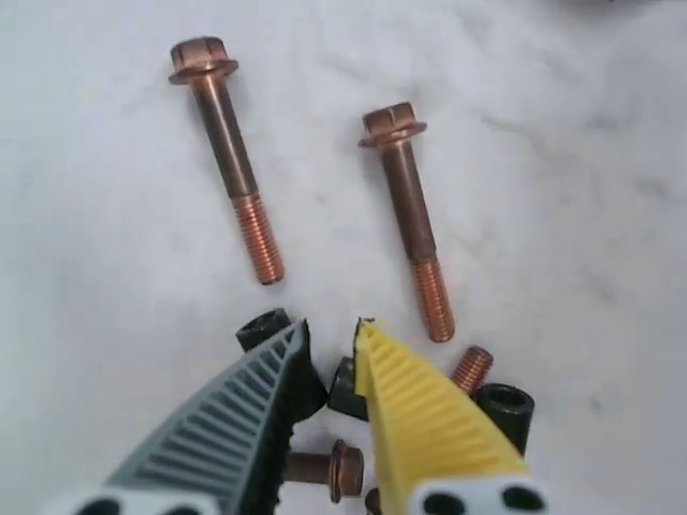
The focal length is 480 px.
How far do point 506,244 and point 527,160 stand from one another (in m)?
0.028

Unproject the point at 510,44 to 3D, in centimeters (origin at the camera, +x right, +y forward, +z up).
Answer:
(5.1, 15.0, 6.6)

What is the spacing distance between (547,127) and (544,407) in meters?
0.096

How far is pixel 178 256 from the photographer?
18.3 centimetres

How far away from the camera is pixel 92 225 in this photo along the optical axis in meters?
0.186

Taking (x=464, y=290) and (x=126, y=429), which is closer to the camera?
(x=464, y=290)

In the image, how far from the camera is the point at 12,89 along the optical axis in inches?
7.07

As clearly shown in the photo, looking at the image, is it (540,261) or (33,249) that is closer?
(540,261)

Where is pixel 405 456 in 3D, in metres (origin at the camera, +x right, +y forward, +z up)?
(0.011, 0.088, -0.035)

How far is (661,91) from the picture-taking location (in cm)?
14.6

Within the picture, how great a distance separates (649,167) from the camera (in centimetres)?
15.1

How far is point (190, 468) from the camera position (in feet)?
0.274

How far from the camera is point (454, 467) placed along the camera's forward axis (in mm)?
84

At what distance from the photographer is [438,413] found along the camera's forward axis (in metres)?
0.095

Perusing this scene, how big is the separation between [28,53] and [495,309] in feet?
0.626

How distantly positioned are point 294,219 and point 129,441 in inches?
4.76

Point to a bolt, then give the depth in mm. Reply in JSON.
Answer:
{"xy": [228, 162], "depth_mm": 155}
